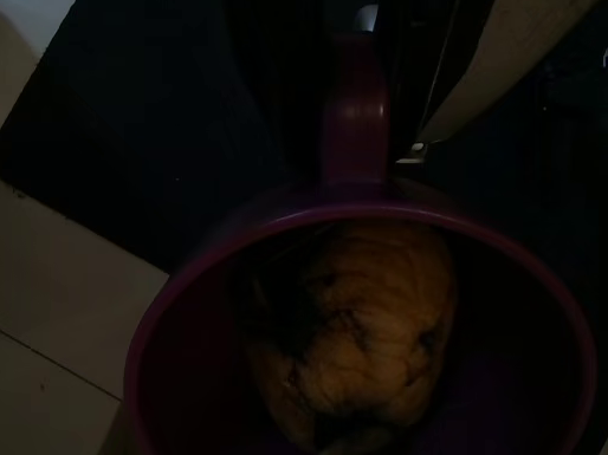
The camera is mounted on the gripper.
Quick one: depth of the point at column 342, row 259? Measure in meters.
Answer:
0.109
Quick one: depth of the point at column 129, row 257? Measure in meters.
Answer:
0.560
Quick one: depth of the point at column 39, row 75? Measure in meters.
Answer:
0.559
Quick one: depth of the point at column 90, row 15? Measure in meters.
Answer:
0.565
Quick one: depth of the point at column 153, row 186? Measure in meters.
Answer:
0.564
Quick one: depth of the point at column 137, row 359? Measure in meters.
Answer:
0.096
